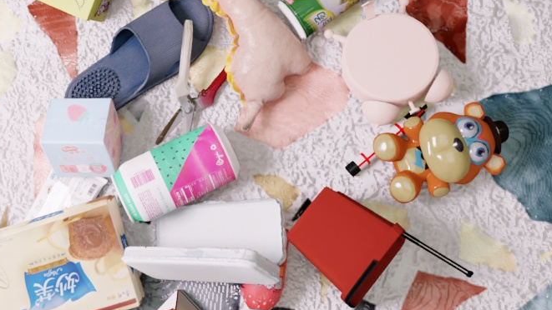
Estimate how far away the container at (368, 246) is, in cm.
98.1
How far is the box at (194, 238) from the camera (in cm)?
100.6
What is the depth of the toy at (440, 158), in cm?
103.1
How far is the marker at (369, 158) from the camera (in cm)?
107.4
